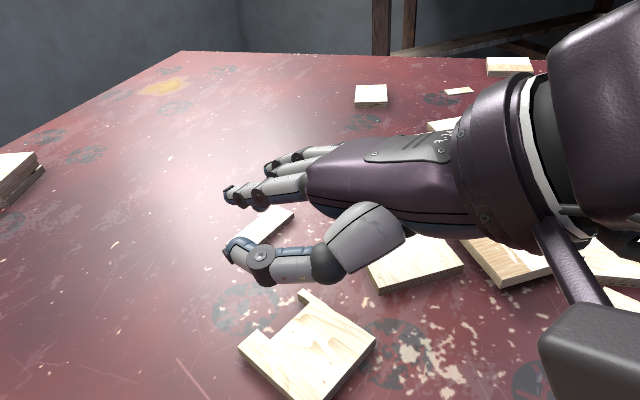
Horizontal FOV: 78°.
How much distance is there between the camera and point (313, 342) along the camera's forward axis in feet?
1.065

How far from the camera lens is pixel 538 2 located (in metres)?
2.267

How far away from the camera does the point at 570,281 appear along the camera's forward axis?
0.311 ft

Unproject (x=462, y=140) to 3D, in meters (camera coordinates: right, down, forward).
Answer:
(0.049, -0.021, 0.136)

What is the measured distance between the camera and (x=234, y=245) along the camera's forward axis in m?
0.185

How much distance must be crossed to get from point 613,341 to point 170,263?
0.419 m

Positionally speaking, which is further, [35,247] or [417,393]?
[35,247]

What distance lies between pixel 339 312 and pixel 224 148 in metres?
0.365

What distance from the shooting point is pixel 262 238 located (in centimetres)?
43.7

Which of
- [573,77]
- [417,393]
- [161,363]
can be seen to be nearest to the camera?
[573,77]

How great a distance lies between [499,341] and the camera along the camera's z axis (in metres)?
0.325

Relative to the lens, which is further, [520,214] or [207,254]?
[207,254]

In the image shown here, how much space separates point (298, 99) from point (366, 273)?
45.9cm

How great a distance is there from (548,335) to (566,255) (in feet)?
0.100

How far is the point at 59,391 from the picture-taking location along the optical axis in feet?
1.053

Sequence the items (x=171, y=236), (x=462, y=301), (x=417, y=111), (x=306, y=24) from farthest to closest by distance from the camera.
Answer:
1. (x=306, y=24)
2. (x=417, y=111)
3. (x=171, y=236)
4. (x=462, y=301)

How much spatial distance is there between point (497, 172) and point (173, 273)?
14.64 inches

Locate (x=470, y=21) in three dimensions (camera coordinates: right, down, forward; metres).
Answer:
(0.932, -1.105, 2.436)

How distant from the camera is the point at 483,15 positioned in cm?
239.4

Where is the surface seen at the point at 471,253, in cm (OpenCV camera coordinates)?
(14.9, 5.3, 38.6)

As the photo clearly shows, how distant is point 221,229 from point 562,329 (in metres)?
0.421

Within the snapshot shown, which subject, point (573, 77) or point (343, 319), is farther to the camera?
point (343, 319)

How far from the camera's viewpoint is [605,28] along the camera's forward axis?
10.5cm
